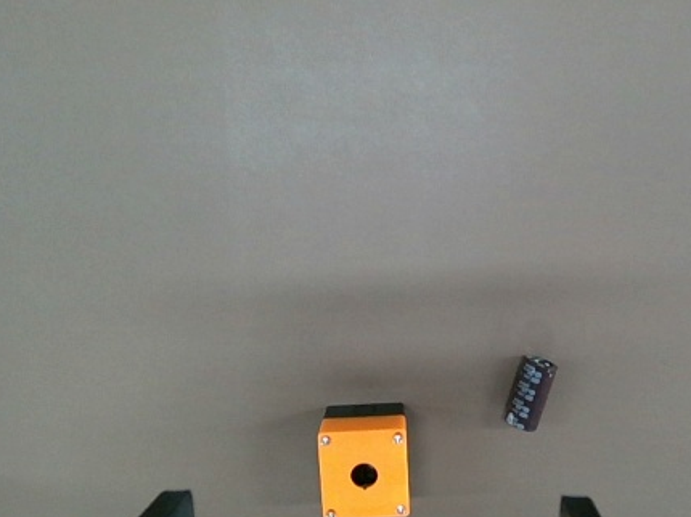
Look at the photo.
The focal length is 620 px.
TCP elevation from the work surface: 39 cm
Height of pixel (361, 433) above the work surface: 6 cm
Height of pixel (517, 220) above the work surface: 0 cm
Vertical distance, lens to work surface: 54 cm
